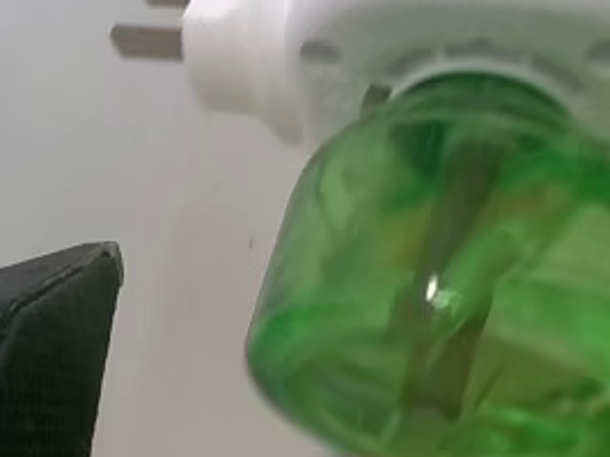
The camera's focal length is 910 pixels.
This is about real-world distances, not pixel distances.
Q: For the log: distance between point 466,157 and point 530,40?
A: 2.0 cm.
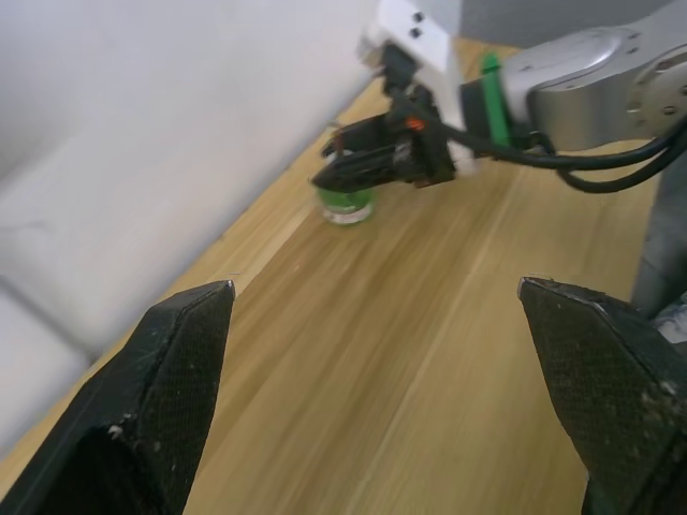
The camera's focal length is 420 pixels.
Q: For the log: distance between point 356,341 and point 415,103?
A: 16.0 cm.
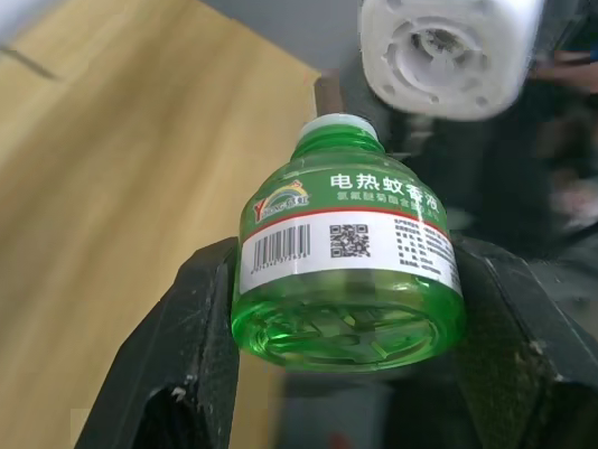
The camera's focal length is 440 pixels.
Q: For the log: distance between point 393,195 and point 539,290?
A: 2.7 cm.
